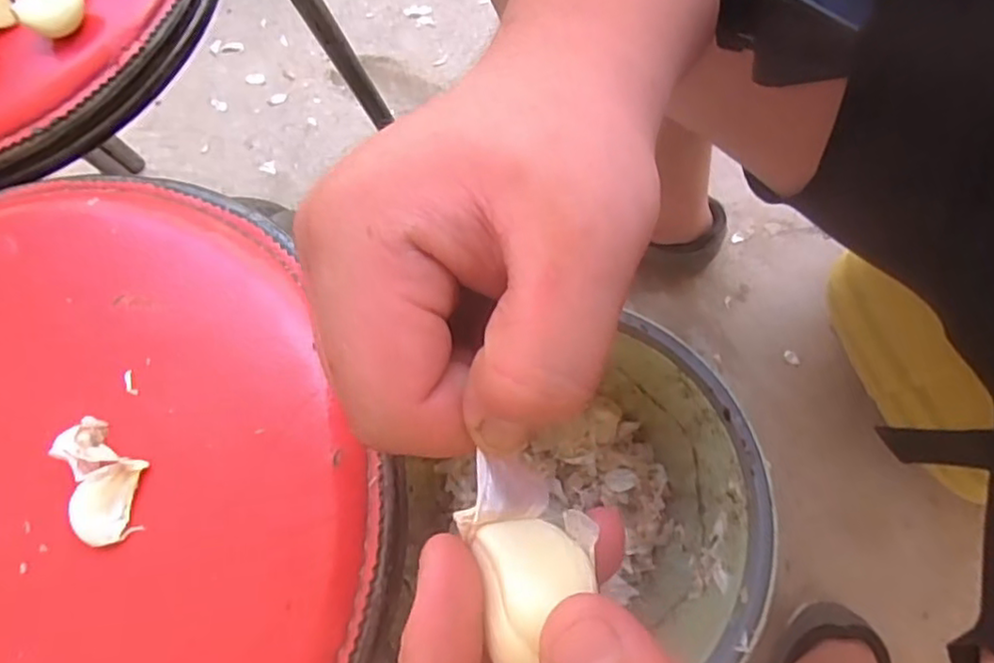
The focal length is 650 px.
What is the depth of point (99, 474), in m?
0.230
